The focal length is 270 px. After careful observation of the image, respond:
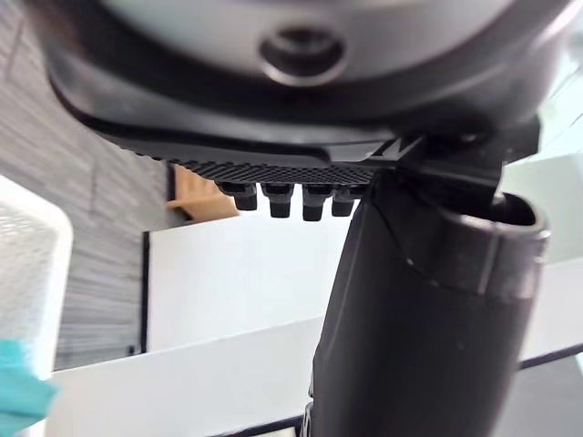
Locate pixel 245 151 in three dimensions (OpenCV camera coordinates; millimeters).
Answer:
(-14, -20, 67)

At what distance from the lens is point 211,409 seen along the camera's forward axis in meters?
0.291

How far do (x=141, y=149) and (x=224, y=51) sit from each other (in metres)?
0.032

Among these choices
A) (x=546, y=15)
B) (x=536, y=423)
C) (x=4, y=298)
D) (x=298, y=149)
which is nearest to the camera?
(x=546, y=15)

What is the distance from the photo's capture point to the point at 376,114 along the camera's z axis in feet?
0.176

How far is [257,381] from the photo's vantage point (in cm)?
29.9

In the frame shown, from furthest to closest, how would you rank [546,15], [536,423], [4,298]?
1. [536,423]
2. [4,298]
3. [546,15]

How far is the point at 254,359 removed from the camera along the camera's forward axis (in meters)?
0.305

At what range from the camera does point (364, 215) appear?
6.5 cm

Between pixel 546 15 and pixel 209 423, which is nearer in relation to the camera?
pixel 546 15

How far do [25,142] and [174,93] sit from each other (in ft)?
4.356

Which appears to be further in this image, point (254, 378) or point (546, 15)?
point (254, 378)

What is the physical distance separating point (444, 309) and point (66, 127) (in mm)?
1606

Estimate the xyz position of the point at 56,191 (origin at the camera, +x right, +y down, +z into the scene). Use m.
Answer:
(-0.950, -0.159, 1.040)

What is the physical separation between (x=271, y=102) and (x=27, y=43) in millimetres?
1580

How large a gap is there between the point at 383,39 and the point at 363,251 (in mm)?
40

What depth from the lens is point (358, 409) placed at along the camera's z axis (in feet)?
0.210

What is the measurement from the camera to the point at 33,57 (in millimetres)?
1026

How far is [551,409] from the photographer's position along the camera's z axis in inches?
11.79

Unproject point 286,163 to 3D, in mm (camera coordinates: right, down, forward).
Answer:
(-4, -19, 72)

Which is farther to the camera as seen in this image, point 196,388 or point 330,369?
point 196,388

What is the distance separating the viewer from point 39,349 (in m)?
0.238

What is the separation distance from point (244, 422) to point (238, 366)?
56 millimetres
